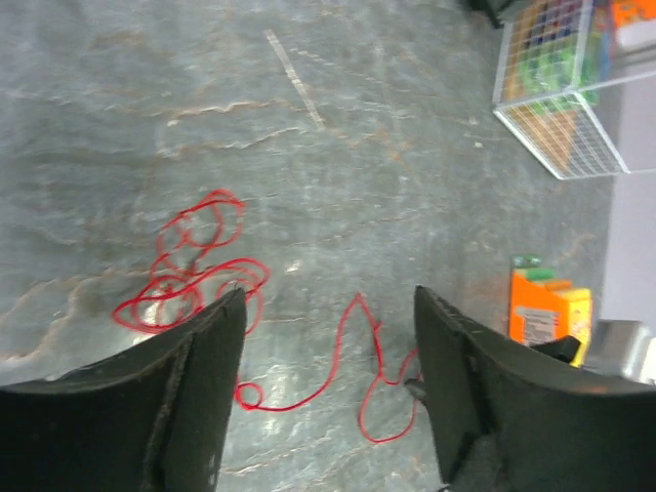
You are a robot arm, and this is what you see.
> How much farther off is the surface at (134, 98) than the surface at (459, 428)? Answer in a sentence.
Seen from the camera, the surface at (134, 98) lies further off than the surface at (459, 428) by about 3.9 inches.
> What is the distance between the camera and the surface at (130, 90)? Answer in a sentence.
The range from the camera to the surface at (130, 90) is 7.7 inches.
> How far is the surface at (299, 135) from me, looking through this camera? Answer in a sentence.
The range from the camera to the surface at (299, 135) is 10.3 inches.
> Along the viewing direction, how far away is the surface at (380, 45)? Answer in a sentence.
Measured from the camera, the surface at (380, 45) is 12.2 inches away.
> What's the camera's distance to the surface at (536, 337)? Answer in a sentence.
The surface at (536, 337) lies at roughly 17.8 inches from the camera.
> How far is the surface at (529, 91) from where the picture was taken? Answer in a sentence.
The surface at (529, 91) is at a depth of 15.9 inches.
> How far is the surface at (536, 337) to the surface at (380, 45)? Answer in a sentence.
As the crow flies, the surface at (536, 337) to the surface at (380, 45) is 13.9 inches.
